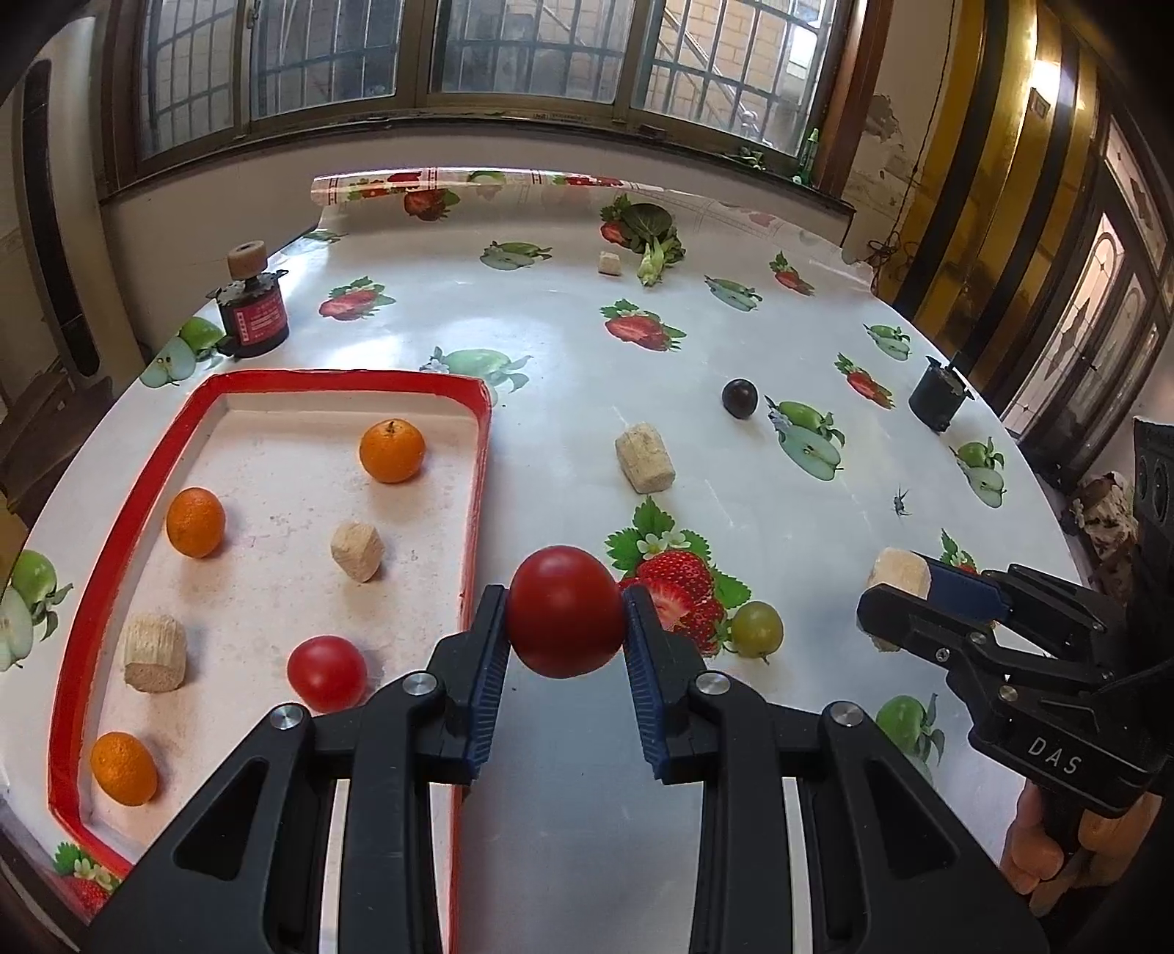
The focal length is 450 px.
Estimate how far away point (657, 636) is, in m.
0.094
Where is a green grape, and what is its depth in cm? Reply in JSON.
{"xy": [758, 630], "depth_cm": 18.7}
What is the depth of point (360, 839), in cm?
4.1
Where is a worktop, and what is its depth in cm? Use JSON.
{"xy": [558, 382], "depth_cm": 31.7}
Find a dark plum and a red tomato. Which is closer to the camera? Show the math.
Dark plum: at (739, 397), depth ≈ 30.8 cm
Red tomato: at (563, 611), depth ≈ 10.4 cm
Comparison: 10.4 < 30.8
Closer: red tomato
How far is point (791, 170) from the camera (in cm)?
103.1
